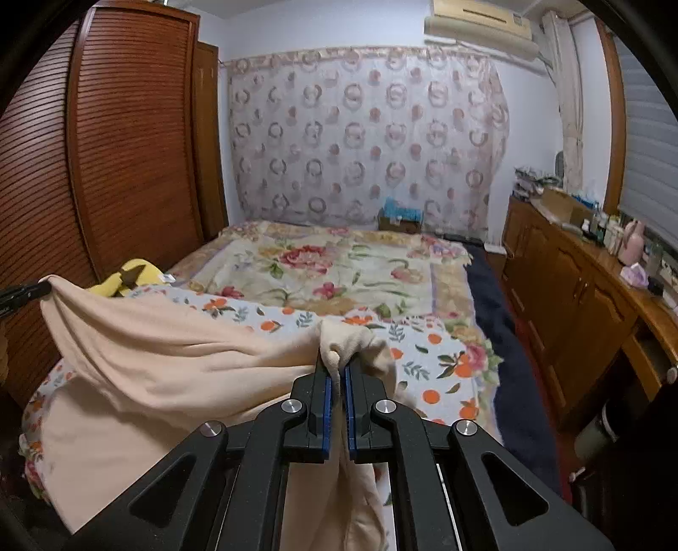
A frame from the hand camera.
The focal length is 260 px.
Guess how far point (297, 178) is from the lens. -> Seen from the camera, point (297, 178) lies at a depth of 2045 mm.
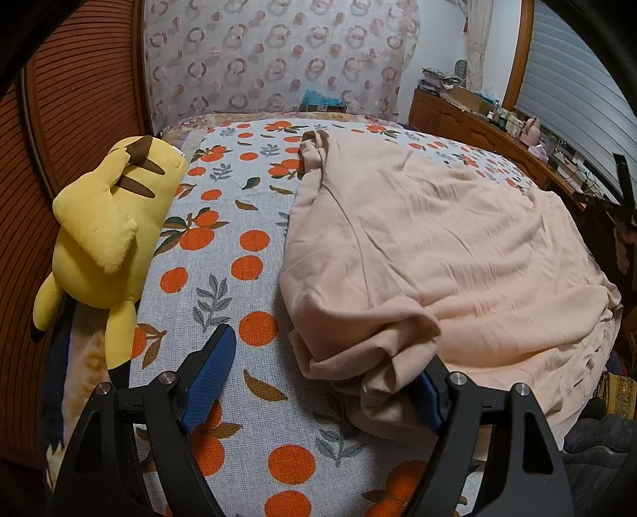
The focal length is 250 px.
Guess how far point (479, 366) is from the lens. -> Seen from the camera, point (479, 366) lies at a depth of 108 mm.
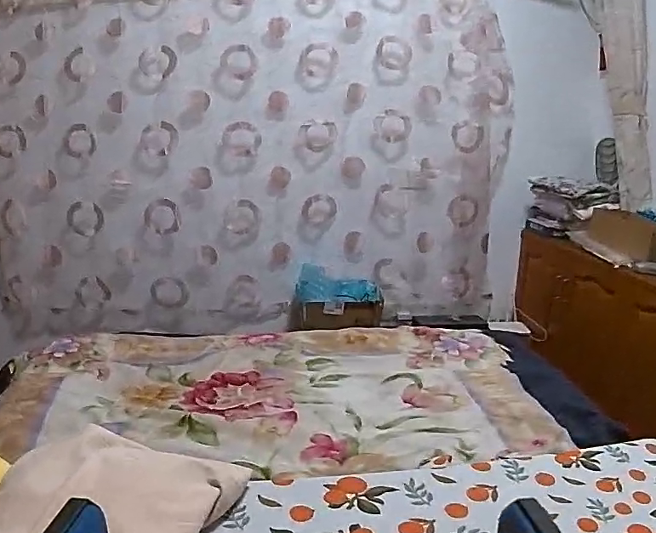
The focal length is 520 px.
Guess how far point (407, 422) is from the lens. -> Seen from the camera, point (407, 422) lies at a depth of 1023 mm.
